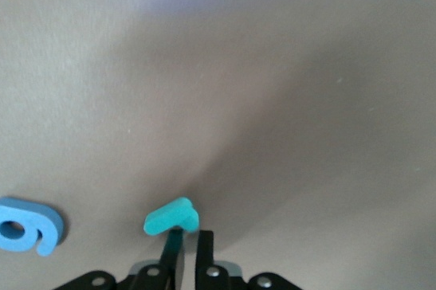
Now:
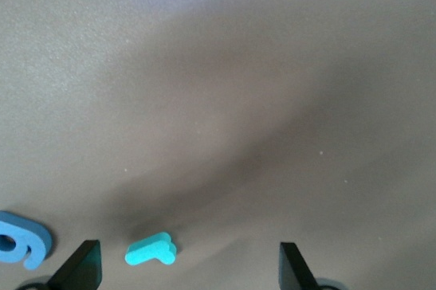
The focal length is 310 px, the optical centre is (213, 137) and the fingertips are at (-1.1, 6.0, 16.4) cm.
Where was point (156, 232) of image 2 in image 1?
[175, 198]
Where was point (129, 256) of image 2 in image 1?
[148, 226]
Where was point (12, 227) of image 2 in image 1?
[17, 211]
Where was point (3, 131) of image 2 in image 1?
out of view
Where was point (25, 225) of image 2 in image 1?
[32, 208]
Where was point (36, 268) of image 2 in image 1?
[50, 253]
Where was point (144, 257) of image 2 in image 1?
[165, 226]
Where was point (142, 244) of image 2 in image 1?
[161, 211]
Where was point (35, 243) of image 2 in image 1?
[45, 226]
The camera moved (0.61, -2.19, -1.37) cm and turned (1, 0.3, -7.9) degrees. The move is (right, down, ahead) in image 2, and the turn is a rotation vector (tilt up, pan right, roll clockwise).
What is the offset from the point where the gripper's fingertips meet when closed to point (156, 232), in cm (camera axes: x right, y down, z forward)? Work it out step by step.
In image 1: (175, 198)
Lens distortion: small
Without the rotation = (175, 198) rotated by (-1, -0.3, 7.9) degrees = (165, 198)
Disparity in y = 198 - 232 = -34 px
Pixels from centre = 198 - 137 = 61 px
Depth = (focal length * move down - pixels from centre * move ahead) / disparity = (310 * (-2.19) - 61 * (-1.37)) / (-34) = (-678.9 - (-83.57)) / (-34) = -595.33 / (-34) = 17.5 cm
Right of the camera = (x - centre x) * depth / focal length = (156 - 213) * 17.5 / 310 = -3.2 cm
Down from the camera = (y - centre y) * depth / focal length = (232 - 137) * 17.5 / 310 = 5.4 cm
From the fingertips = (right, down, depth) - fingertips = (-3.2, 5.4, 17.5) - (-1.1, 6.0, 16.4) = (-2.1, -0.6, 1.1) cm
If I closed now, would that point be between the fingertips? maybe
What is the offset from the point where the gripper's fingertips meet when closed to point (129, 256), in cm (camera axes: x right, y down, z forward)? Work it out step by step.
In image 1: (148, 226)
Lens distortion: small
Without the rotation = (148, 226) rotated by (-1, -0.3, 7.9) degrees = (134, 222)
Disparity in y = 222 - 256 = -34 px
Pixels from centre = 222 - 137 = 85 px
Depth = (focal length * move down - pixels from centre * move ahead) / disparity = (310 * (-2.19) - 85 * (-1.37)) / (-34) = (-678.9 - (-116.45)) / (-34) = -562.45 / (-34) = 16.5 cm
Right of the camera = (x - centre x) * depth / focal length = (129 - 213) * 16.5 / 310 = -4.5 cm
Down from the camera = (y - centre y) * depth / focal length = (256 - 137) * 16.5 / 310 = 6.3 cm
From the fingertips = (right, down, depth) - fingertips = (-4.5, 6.3, 16.5) - (-1.1, 6.0, 16.4) = (-3.4, 0.3, 0.1) cm
If I closed now, would that point be between the fingertips? maybe
